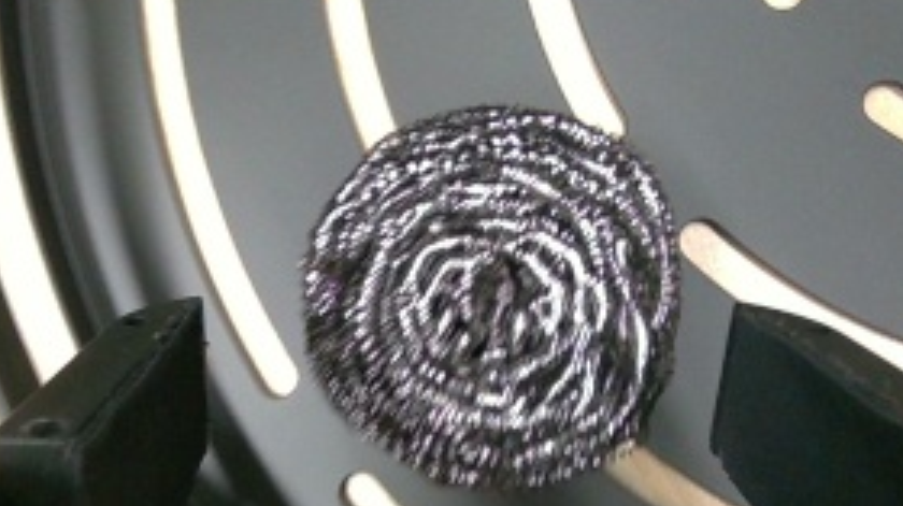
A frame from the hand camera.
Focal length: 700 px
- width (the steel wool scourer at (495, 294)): 2.1 inches
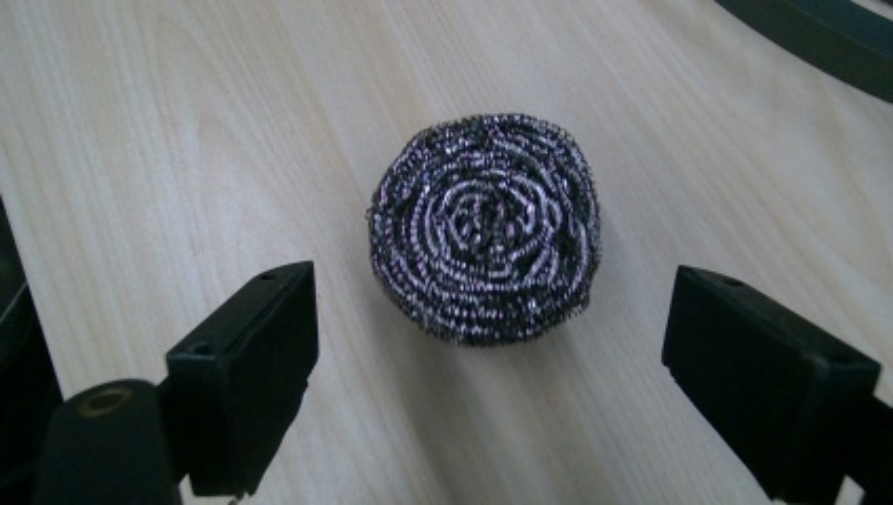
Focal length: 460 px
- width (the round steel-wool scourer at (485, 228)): 2.2 inches
